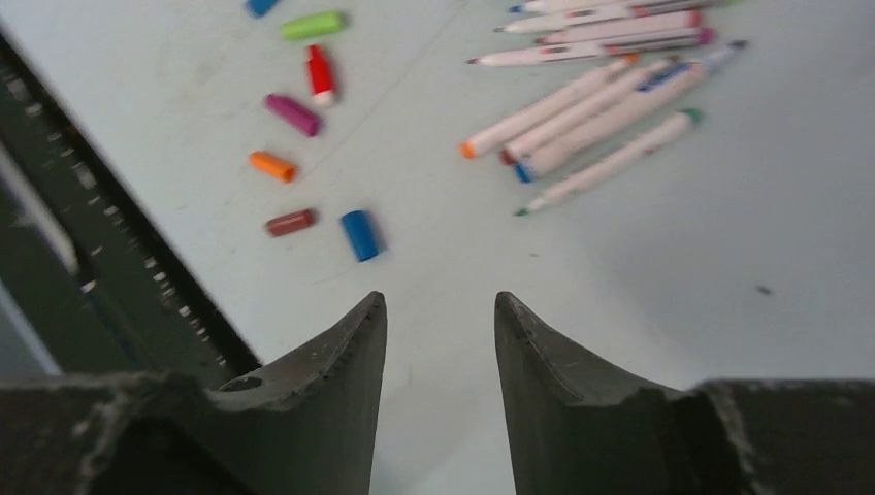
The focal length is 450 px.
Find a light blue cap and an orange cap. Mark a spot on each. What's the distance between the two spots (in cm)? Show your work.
Light blue cap: pixel (359, 233), depth ~ 28.2 cm
Orange cap: pixel (273, 166), depth ~ 29.8 cm
Offset across the image ~ 7.6 cm
Depth offset = 29.8 - 28.2 = 1.6 cm
Total distance = sqrt(offset across the image**2 + depth offset**2) = sqrt(7.6**2 + 1.6**2) = 7.8 cm
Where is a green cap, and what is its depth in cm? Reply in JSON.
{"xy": [312, 25], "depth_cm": 29.1}
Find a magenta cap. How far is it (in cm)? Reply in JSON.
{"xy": [293, 114], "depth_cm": 29.5}
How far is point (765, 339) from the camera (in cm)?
24.3
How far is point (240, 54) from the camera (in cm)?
31.3
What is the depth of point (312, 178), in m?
0.301
